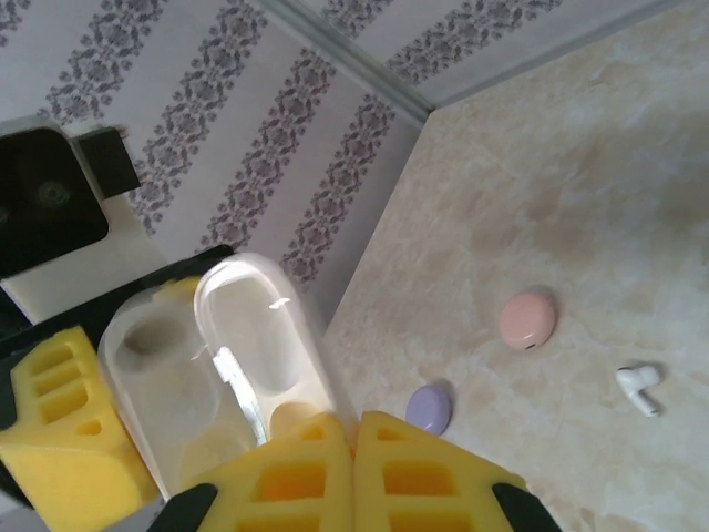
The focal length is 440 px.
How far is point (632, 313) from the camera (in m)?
0.297
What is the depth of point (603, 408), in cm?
28.4
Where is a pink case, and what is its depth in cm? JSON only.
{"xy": [527, 319], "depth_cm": 34.7}
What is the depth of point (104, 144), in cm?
15.2
